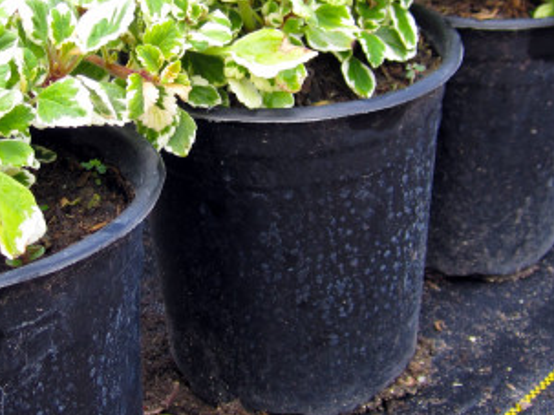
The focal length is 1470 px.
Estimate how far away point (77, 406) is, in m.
0.564
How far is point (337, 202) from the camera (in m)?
0.661
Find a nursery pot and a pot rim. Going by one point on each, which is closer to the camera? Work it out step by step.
Nursery pot: at (300, 247), depth ≈ 66.9 cm
Pot rim: at (42, 264), depth ≈ 53.0 cm
Depths: 53.0 < 66.9
Closer: pot rim
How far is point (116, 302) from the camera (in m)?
0.569
